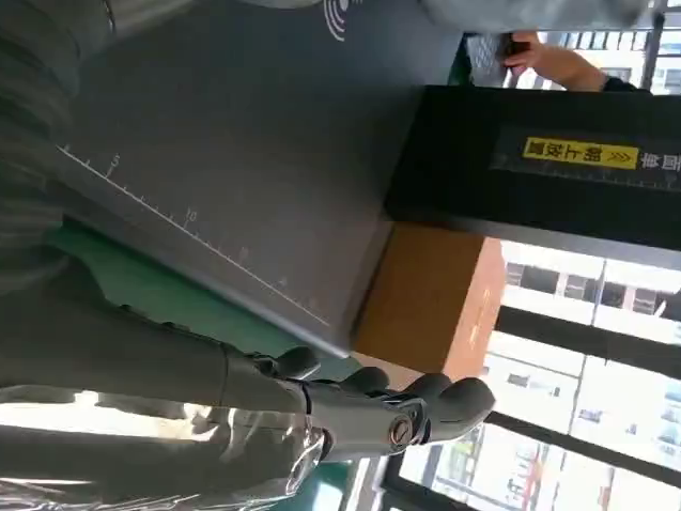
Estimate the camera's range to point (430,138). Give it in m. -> 0.455 m.
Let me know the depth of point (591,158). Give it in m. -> 0.382 m.
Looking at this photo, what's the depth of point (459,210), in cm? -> 41.6 cm.
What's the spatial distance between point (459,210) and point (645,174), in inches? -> 6.0 in.
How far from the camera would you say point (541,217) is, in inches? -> 15.0 in.
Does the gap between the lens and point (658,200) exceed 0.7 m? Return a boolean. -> False
